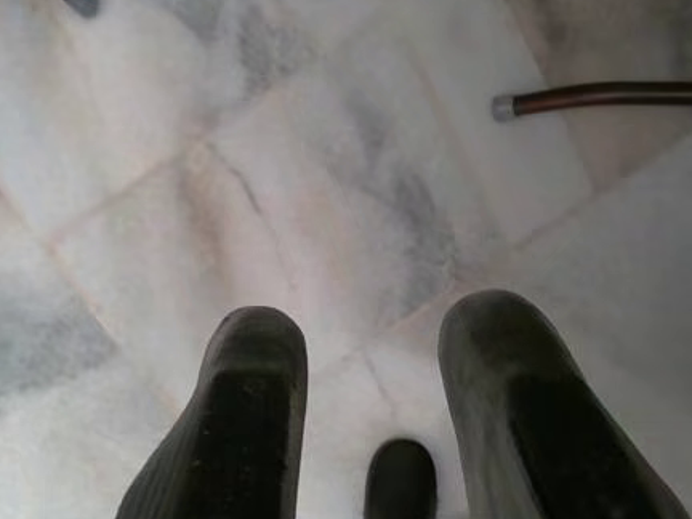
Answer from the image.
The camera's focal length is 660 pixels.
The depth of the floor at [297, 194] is 0.689m.
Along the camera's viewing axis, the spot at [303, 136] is 0.699m out.
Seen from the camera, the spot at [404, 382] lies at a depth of 0.661m.
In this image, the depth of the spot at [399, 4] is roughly 0.727m.
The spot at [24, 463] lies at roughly 0.636m from the camera.
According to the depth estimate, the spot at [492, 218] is 0.692m from the camera.
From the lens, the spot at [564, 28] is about 0.729m away.
